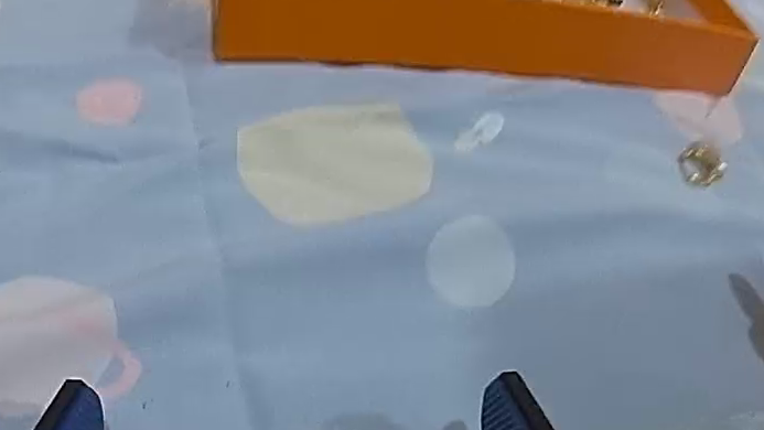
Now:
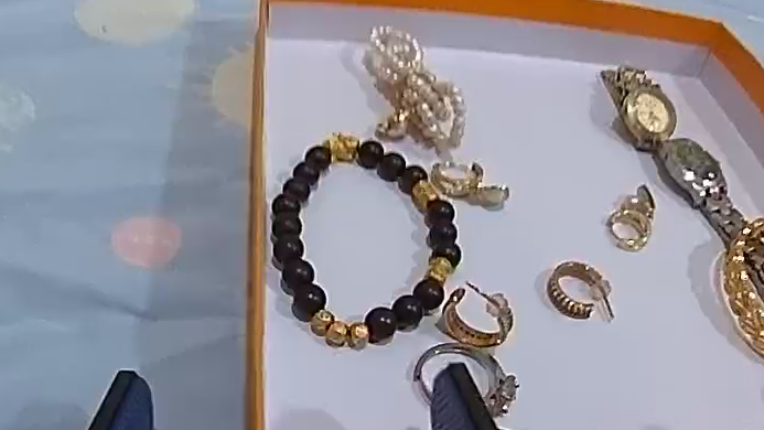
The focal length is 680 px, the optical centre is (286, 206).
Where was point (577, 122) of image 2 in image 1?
hidden
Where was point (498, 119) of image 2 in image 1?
out of view
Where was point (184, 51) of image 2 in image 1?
out of view
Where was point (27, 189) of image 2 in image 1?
out of view
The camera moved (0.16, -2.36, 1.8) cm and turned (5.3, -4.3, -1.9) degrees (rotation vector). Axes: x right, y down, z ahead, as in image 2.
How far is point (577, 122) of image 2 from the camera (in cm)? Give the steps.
In image 1: hidden, so can't triangulate
Depth by eye ≈ 23.7 cm
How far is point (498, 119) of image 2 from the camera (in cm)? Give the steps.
In image 1: out of view, so can't triangulate
Depth by eye ≈ 23.3 cm
